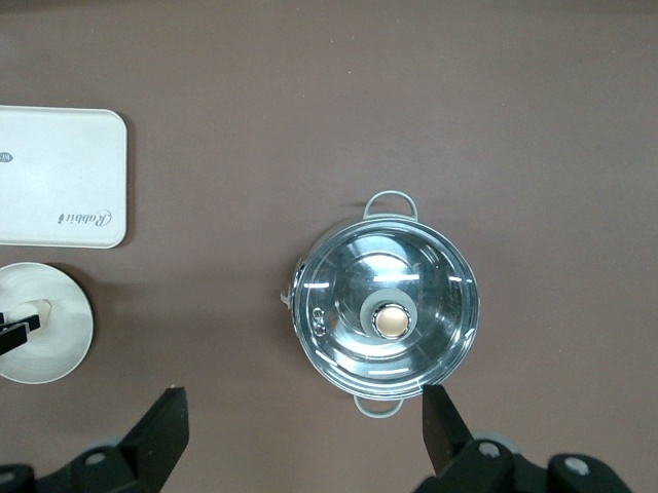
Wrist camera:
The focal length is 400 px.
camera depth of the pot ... 46.8 cm
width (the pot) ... 24.0 cm
